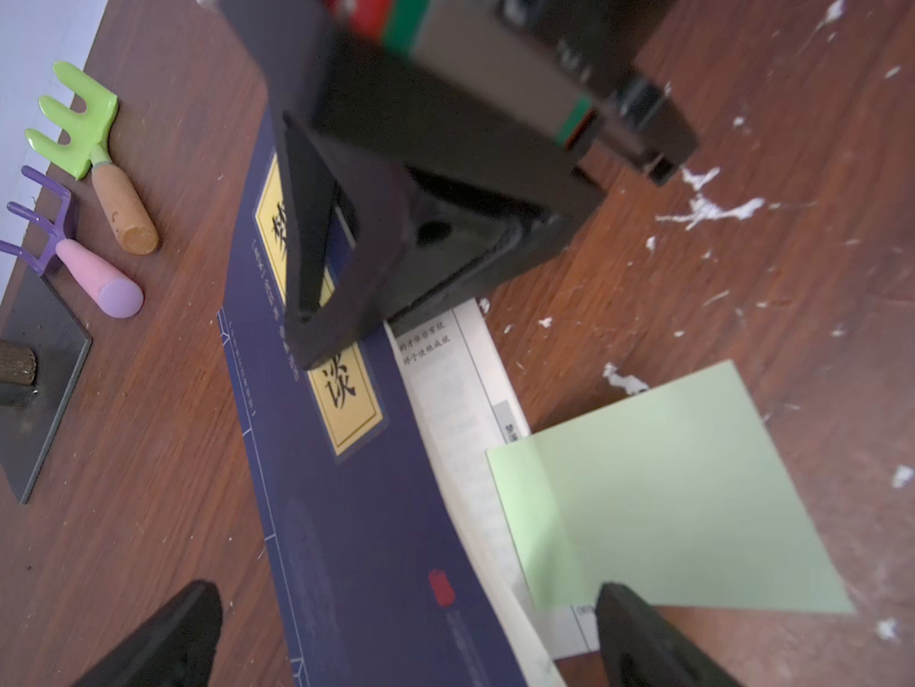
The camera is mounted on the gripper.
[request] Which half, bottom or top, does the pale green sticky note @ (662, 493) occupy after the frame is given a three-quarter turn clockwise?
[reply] Top.
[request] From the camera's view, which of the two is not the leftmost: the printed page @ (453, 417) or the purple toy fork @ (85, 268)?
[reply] The printed page.
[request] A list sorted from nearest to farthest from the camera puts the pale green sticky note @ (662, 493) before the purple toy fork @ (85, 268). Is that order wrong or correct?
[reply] Correct.
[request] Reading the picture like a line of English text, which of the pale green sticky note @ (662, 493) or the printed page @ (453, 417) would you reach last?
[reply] The pale green sticky note.
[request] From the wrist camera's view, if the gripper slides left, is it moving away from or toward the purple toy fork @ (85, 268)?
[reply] Toward.
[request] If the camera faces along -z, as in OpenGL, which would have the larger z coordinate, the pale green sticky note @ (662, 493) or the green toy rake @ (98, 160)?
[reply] The pale green sticky note.
